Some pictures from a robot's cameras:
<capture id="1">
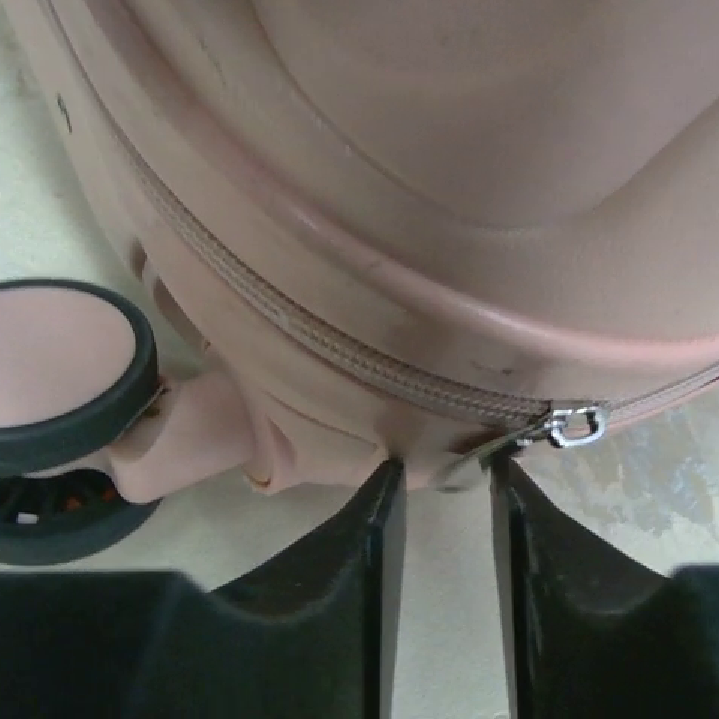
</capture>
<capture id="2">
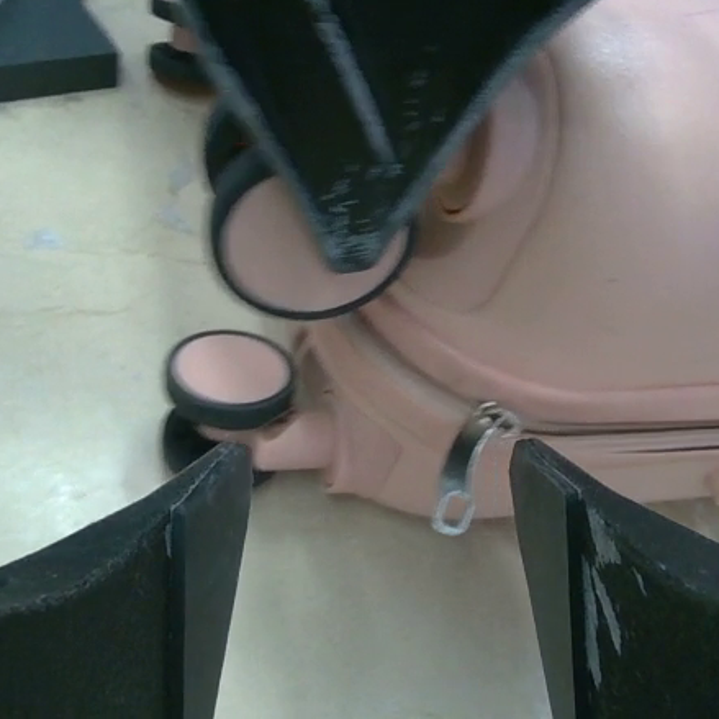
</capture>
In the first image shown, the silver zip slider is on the right.
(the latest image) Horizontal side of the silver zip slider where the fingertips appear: left
